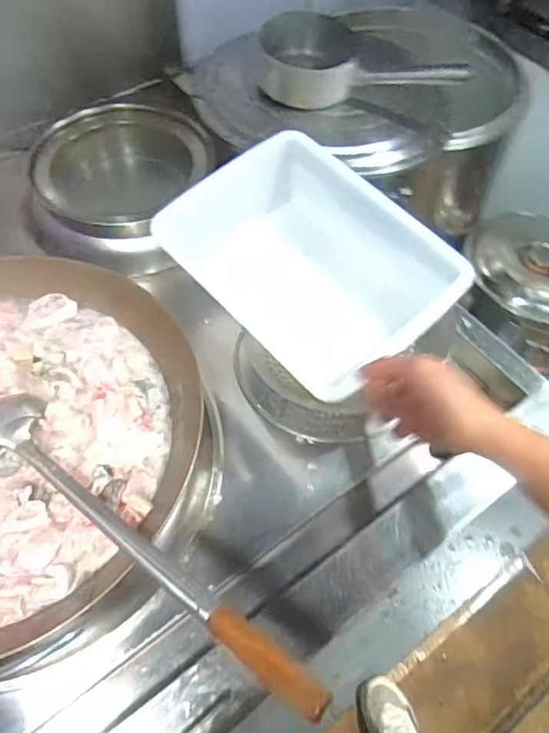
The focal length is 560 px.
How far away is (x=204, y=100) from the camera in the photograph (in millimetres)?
1099

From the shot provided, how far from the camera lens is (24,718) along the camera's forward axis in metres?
0.624

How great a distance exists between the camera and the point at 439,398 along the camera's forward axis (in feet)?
1.509

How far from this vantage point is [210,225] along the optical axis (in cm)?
82.3

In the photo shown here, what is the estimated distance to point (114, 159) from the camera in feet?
3.410

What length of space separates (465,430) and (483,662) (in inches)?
47.20

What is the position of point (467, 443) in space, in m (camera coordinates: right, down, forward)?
(0.155, 0.062, 0.446)

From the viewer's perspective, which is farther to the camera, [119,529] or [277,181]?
[277,181]

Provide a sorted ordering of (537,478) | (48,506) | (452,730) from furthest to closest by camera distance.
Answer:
(452,730) > (48,506) > (537,478)

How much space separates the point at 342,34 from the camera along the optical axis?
41.61 inches

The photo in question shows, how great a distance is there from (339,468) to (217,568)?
0.708 feet

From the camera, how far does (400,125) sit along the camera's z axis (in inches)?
43.72

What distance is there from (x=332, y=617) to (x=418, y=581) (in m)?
0.921

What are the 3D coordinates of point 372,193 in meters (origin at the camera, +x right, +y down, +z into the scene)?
(0.143, -0.252, 0.813)

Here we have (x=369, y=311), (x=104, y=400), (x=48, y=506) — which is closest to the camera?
(x=48, y=506)

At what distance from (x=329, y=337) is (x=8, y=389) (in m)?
0.411

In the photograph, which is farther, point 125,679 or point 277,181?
point 277,181

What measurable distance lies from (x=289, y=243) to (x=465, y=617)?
3.632ft

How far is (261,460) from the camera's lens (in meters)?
0.783

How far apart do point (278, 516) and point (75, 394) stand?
12.00 inches

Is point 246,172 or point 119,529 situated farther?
point 246,172

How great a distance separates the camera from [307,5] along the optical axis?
1426 mm

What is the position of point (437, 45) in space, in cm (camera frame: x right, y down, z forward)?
(37.3, -73.4, 127.9)
